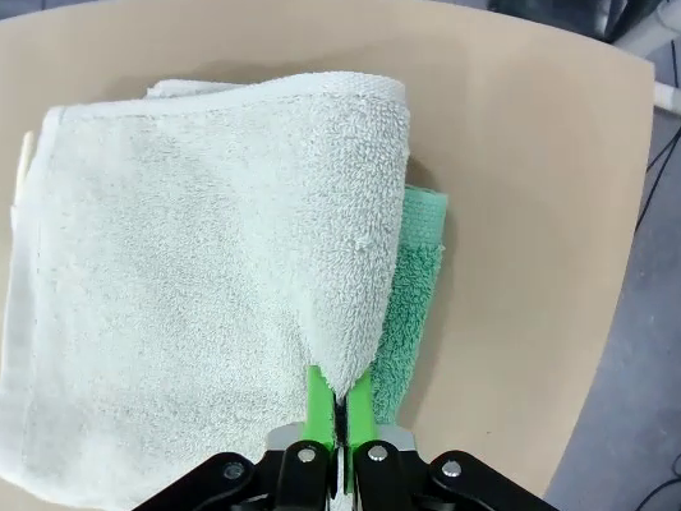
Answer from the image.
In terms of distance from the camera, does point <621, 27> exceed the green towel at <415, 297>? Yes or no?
yes
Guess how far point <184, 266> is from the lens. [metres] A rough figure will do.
0.16 metres
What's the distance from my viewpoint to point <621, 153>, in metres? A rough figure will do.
0.17 metres
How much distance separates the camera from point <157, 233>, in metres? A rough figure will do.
0.16 metres
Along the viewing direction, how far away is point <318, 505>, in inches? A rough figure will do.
3 inches
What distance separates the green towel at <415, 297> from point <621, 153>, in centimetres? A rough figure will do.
11 centimetres
